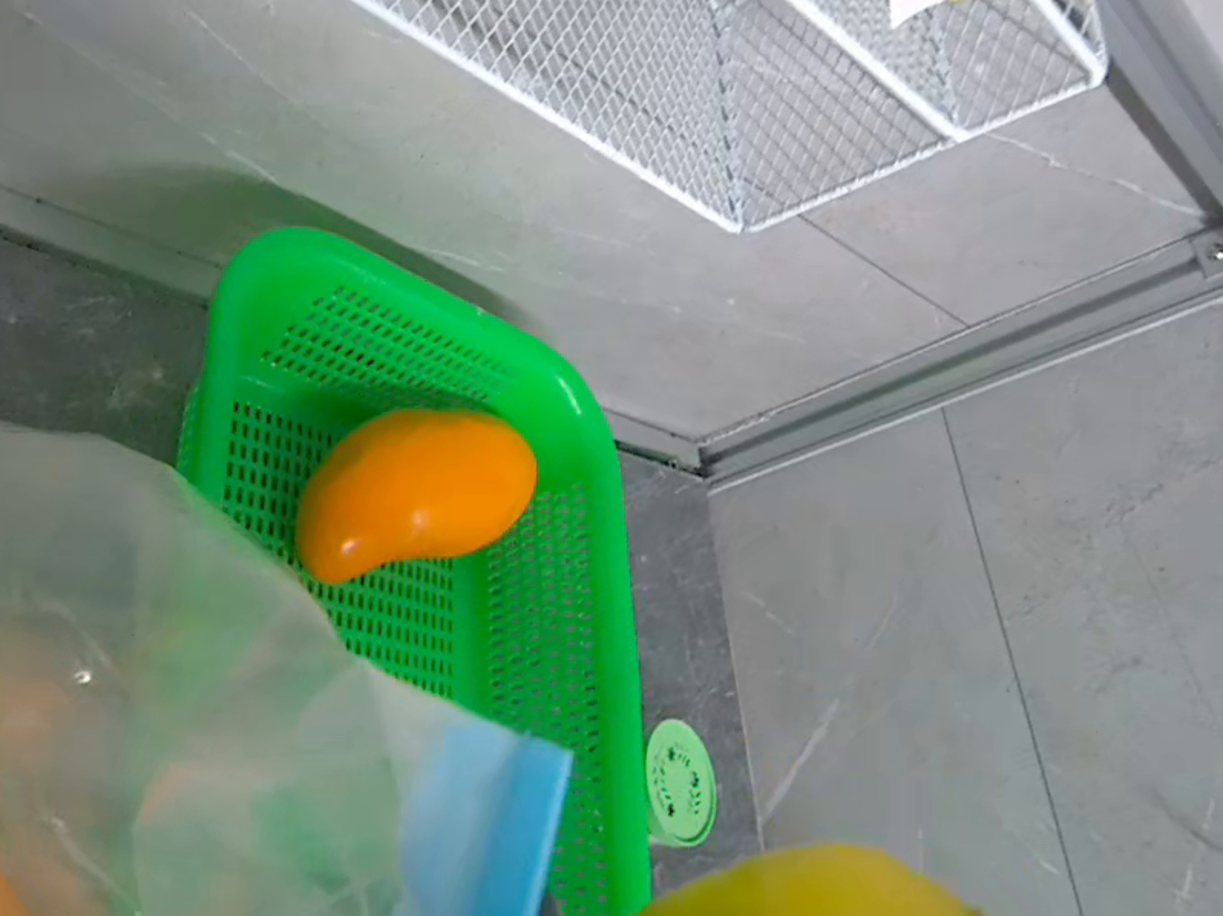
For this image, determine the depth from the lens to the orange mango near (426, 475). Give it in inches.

20.6 in

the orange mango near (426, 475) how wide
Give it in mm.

72 mm

